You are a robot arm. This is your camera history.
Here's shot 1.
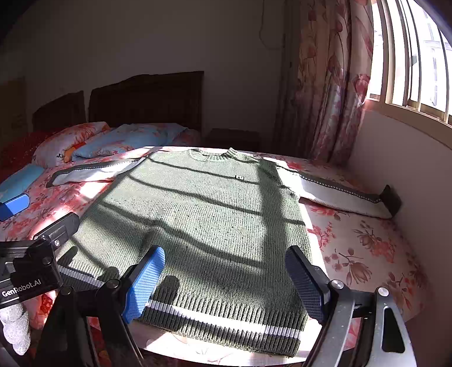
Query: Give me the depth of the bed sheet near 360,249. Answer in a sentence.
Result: It's about 25.2 cm away.
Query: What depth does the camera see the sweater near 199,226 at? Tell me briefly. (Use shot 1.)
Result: About 28.1 cm from the camera.
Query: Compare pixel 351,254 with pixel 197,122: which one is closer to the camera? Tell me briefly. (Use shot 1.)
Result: Pixel 351,254, it seems.
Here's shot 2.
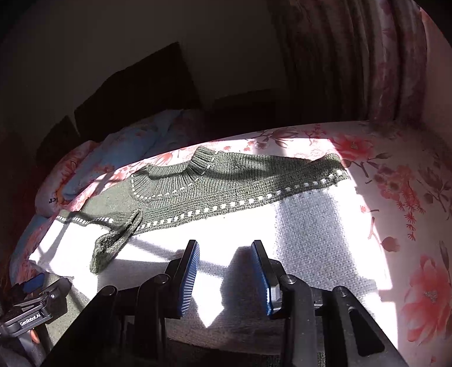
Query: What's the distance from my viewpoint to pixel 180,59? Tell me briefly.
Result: 118.1 cm, roughly.
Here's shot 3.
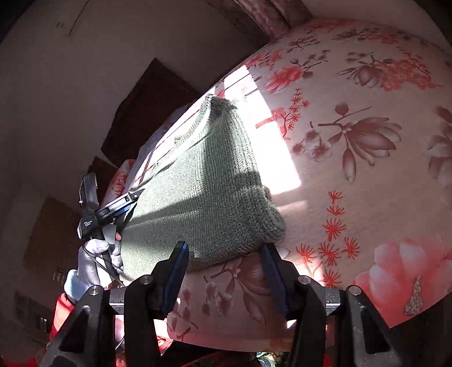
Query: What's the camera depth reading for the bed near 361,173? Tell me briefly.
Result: About 9.7 cm from the camera.
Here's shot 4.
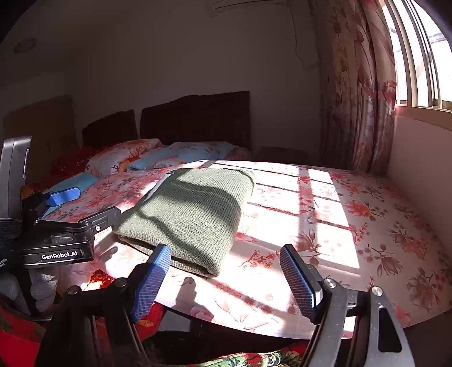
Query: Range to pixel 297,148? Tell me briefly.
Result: Roughly 177.7 cm.
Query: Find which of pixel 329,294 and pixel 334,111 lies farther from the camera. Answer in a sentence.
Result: That's pixel 334,111.
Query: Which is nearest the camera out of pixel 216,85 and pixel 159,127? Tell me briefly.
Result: Going with pixel 216,85.
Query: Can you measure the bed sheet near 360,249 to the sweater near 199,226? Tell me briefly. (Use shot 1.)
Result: About 30.3 cm, straight-line.
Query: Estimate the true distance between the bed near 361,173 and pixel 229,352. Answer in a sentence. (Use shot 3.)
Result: I'd say 16.7 cm.
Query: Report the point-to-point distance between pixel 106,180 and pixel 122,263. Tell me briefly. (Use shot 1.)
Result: Looks like 30.3 cm.
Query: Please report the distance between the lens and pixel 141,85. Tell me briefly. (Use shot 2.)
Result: Maybe 130.2 cm.
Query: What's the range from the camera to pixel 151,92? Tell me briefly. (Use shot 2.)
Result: 133.8 cm from the camera.
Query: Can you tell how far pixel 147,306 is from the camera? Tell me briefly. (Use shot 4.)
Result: Close to 7.0 cm.
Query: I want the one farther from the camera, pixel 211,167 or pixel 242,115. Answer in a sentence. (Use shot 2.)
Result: I think pixel 242,115.
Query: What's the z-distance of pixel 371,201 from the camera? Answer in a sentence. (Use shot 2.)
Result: It's about 13.8 cm away.
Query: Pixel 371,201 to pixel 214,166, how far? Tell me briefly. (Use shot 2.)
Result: 18.5 cm or so.
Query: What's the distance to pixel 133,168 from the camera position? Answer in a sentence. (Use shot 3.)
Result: I'd say 136.2 cm.
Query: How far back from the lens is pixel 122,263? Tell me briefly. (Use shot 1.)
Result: Close to 20.6 cm.
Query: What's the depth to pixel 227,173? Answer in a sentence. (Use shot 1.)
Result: I'd say 45.8 cm.
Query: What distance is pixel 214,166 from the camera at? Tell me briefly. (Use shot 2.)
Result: 22.3 cm from the camera.
